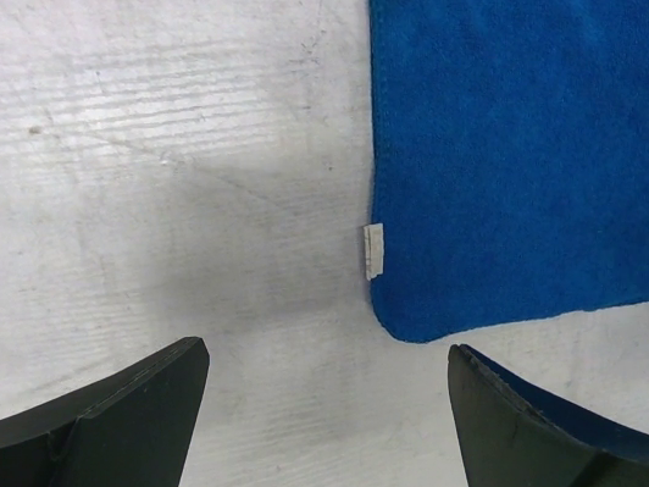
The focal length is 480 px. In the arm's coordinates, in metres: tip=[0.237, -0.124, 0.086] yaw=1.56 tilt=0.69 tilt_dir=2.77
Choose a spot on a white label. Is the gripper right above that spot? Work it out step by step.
White label: pixel (372, 232)
Spot straight below the gripper: (288, 297)
Offset right in the image: about 0.038 m
Offset up in the image: about 0.028 m
Image right, in the arm's axes = (cos(yaw), sin(yaw)) = (cos(1.56), sin(1.56)) = (0.011, 1.000)
Image up, in the arm's axes = (-sin(yaw), cos(yaw)) = (-1.000, 0.011)
Move = offset right * image right + offset up * image up = 0.038 * (0.011, 1.000) + 0.028 * (-1.000, 0.011) = (-0.028, 0.038) m
Goal = tip + move = (0.237, -0.124) + (-0.028, 0.038) = (0.209, -0.086) m
Distance to move = sqrt((-0.028)^2 + 0.038^2) = 0.047 m
Lined up (within 0.02 m)? 0.047 >= 0.02, so no
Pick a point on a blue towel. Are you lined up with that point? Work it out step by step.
Blue towel: pixel (554, 137)
Spot straight below the gripper: (288, 297)
Offset right in the image: about 0.128 m
Offset up in the image: about 0.072 m
Image right, in the arm's axes = (cos(yaw), sin(yaw)) = (cos(1.56), sin(1.56)) = (0.011, 1.000)
Image up, in the arm's axes = (-sin(yaw), cos(yaw)) = (-1.000, 0.011)
Move = offset right * image right + offset up * image up = 0.128 * (0.011, 1.000) + 0.072 * (-1.000, 0.011) = (-0.071, 0.129) m
Goal = tip + move = (0.237, -0.124) + (-0.071, 0.129) = (0.166, 0.005) m
Distance to move = sqrt((-0.071)^2 + 0.129^2) = 0.147 m
Lined up (within 0.02 m)? 0.147 >= 0.02, so no
